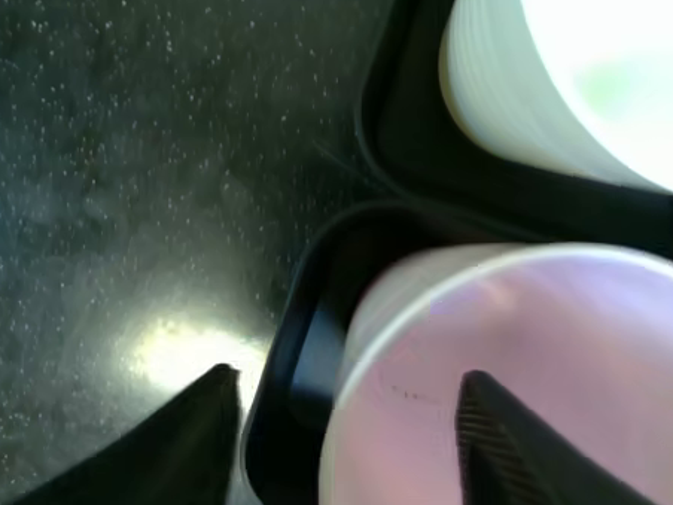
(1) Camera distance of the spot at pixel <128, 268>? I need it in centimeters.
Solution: 14.9 centimetres
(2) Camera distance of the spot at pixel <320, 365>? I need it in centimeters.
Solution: 15.4 centimetres
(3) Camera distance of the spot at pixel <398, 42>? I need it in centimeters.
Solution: 14.4 centimetres
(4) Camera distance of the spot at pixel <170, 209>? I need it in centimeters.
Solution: 14.7 centimetres
